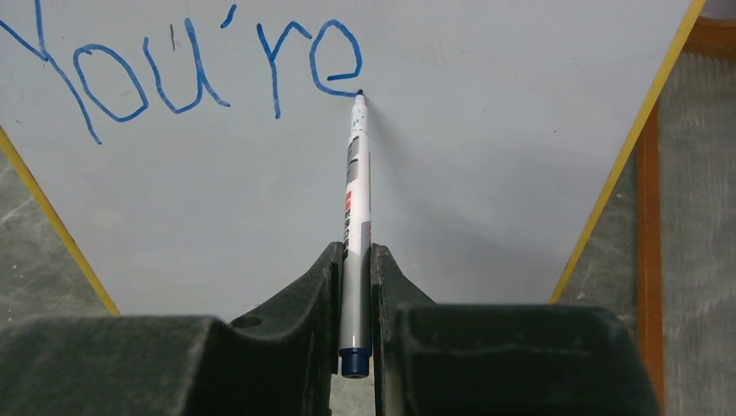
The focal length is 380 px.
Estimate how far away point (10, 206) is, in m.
0.339
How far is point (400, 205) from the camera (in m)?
0.233
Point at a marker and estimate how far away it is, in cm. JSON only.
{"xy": [356, 342], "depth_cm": 10.5}
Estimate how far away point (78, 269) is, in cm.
32.9
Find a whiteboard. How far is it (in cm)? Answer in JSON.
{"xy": [174, 114], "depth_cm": 19.0}
